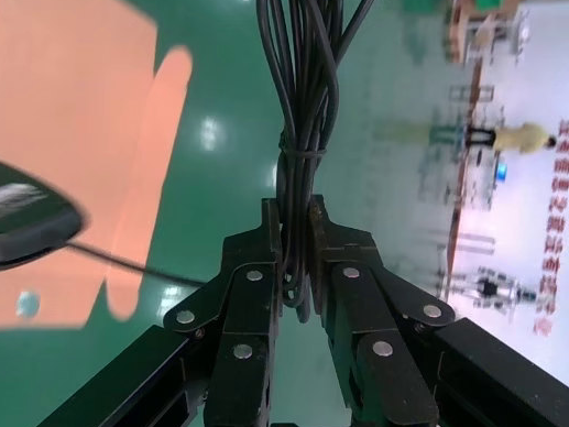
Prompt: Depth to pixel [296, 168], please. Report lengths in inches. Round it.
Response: 5 inches

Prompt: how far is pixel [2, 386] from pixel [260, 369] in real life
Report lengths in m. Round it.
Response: 0.52 metres

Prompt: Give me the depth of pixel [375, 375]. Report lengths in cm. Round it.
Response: 8 centimetres

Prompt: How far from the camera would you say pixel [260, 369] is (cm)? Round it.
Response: 8 centimetres

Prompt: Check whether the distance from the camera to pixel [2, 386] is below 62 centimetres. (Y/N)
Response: Y

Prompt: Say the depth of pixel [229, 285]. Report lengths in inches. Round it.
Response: 4 inches

